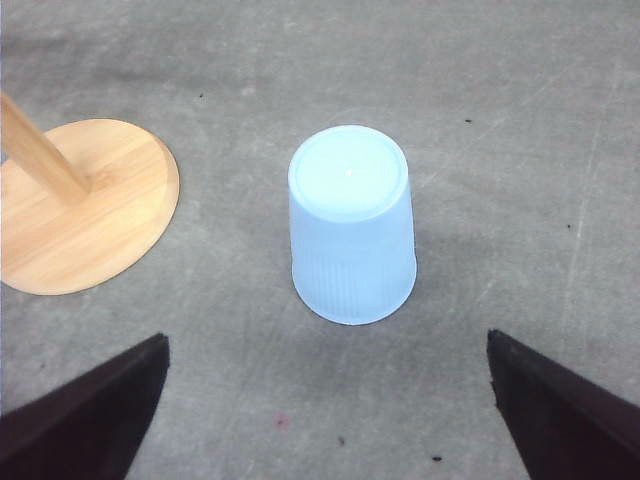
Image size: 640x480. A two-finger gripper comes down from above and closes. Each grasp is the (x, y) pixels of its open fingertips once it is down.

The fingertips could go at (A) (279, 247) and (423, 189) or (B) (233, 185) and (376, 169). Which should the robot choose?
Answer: A

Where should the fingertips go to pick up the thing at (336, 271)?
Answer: [[273, 224], [428, 214]]

